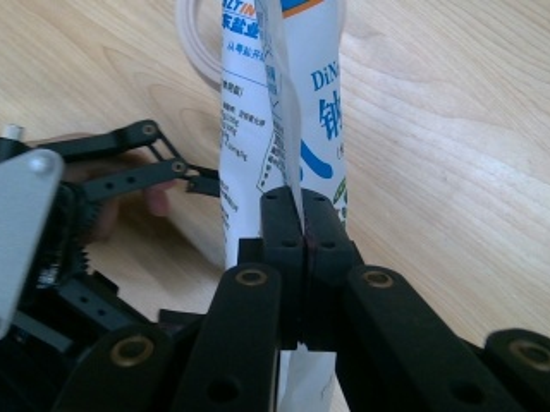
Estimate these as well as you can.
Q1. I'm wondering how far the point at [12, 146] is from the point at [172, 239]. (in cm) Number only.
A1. 12.6

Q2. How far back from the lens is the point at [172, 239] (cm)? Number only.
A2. 26.4

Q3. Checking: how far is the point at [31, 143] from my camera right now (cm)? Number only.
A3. 19.0

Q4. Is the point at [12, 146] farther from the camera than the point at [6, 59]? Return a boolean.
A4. false

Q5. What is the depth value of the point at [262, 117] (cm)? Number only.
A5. 13.3

